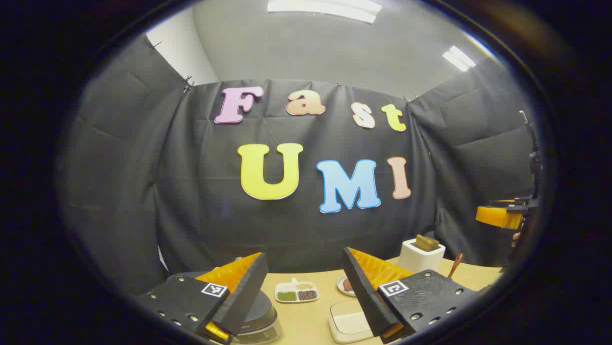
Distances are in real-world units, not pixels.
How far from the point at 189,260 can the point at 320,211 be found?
830mm

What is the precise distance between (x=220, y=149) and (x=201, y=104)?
0.477 meters

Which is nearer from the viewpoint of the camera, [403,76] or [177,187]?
[177,187]

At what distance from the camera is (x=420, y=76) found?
176.4 cm

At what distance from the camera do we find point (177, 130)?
2.487 ft

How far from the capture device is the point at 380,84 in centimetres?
223.0

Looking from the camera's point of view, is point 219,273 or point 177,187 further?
point 177,187

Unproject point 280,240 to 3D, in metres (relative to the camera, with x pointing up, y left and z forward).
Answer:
(-0.398, 0.131, 0.752)

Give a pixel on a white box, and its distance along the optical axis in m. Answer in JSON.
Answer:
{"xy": [420, 253], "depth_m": 0.421}

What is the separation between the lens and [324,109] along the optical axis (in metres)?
0.975

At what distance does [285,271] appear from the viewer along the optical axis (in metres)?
0.718

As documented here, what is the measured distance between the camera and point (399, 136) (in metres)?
1.033

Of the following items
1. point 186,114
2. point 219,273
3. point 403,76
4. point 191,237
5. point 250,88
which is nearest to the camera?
point 219,273

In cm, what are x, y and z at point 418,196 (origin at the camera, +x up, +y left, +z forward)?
(-19.7, -81.0, 93.8)

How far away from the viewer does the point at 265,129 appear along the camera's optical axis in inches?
35.47

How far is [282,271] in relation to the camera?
714 millimetres

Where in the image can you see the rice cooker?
[256, 319]

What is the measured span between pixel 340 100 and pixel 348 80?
187.2cm

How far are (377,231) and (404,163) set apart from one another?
54.8 cm
